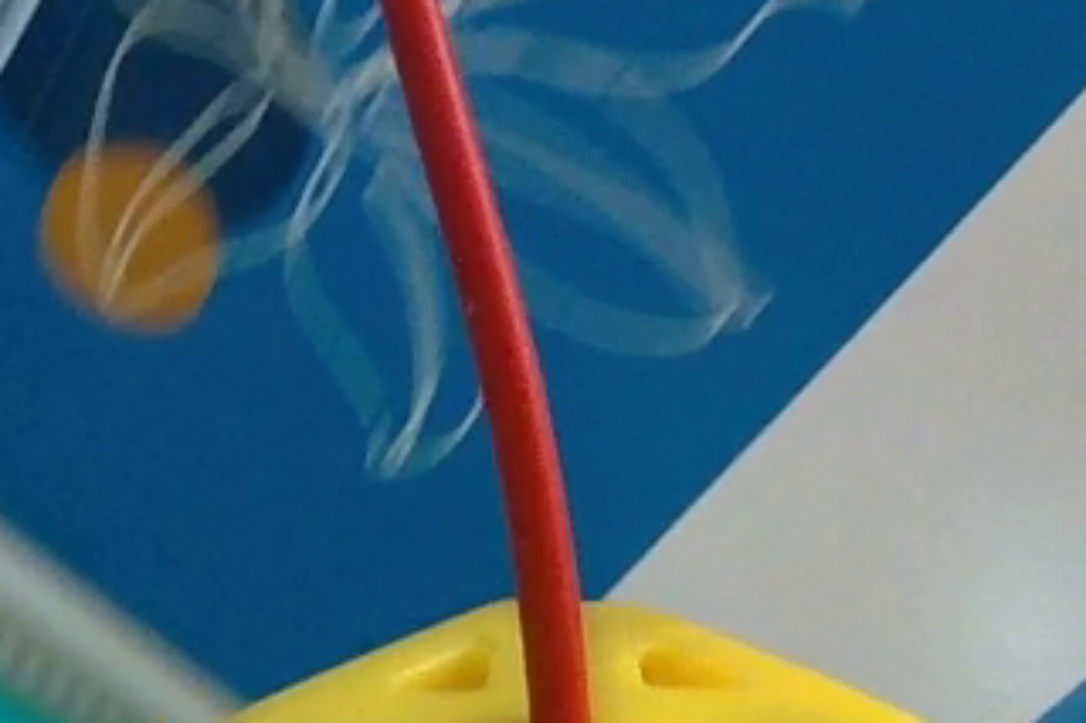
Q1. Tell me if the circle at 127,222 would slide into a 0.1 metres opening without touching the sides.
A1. yes

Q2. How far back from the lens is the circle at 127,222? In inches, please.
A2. 16.5 inches

